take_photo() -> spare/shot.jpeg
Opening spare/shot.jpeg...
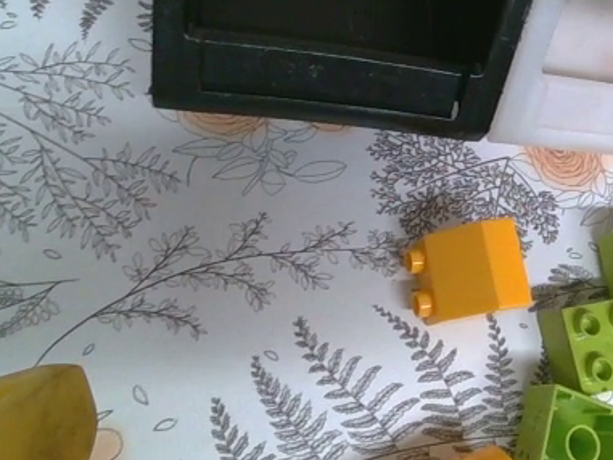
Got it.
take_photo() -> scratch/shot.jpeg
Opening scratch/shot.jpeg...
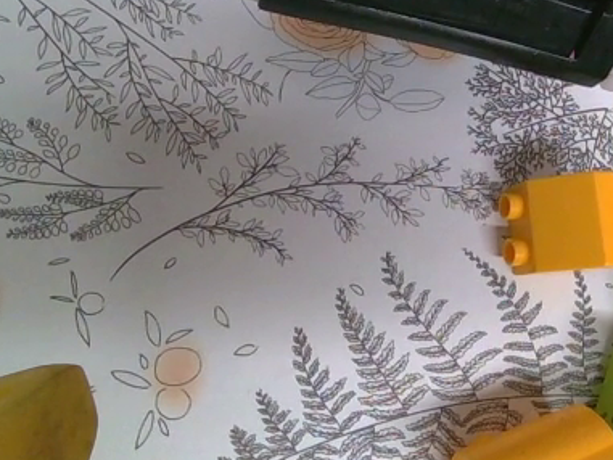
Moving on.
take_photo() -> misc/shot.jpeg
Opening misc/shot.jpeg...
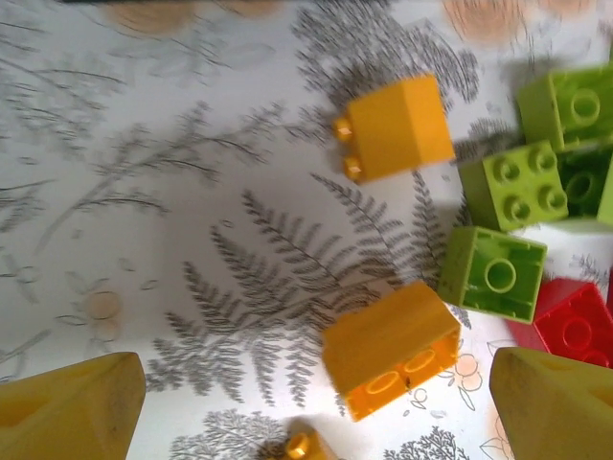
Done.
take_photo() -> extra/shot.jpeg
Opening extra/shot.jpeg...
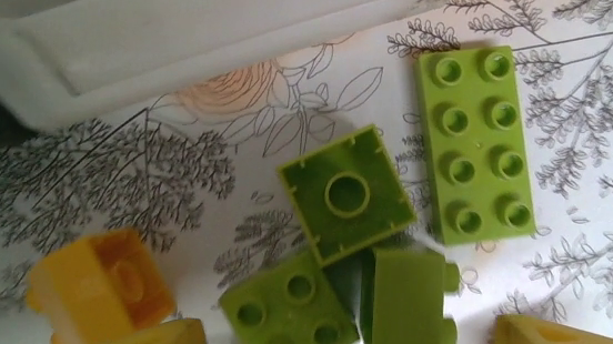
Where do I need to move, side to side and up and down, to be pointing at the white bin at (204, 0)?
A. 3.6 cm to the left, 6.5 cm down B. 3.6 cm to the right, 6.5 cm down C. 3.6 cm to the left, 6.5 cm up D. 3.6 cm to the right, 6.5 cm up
C. 3.6 cm to the left, 6.5 cm up
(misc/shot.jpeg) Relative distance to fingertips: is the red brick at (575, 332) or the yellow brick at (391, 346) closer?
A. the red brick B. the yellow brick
B. the yellow brick
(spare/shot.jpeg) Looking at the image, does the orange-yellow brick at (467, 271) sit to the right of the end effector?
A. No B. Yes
B. Yes
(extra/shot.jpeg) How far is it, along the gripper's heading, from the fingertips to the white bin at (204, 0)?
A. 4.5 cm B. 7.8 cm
A. 4.5 cm
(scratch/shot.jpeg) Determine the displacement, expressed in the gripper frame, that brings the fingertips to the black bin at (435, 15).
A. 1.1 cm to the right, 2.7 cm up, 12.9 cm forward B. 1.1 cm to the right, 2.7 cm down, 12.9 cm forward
A. 1.1 cm to the right, 2.7 cm up, 12.9 cm forward
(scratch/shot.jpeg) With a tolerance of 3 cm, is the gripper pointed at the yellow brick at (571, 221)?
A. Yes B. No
B. No
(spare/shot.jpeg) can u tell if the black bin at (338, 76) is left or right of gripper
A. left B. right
A. left
